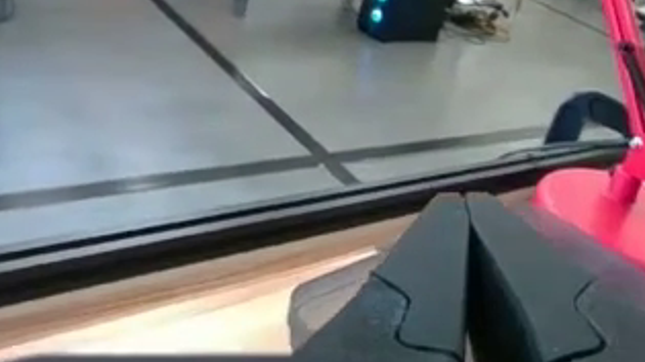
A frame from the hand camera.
the spot at (336,109) or the spot at (553,25) nearer camera:
the spot at (336,109)
d(the spot at (451,80), the spot at (119,21)):
1.78 metres
closer: the spot at (238,176) or the spot at (451,80):
the spot at (238,176)
the spot at (119,21) camera distance:
3.41 metres
measured depth of the spot at (76,31):
3.15 metres
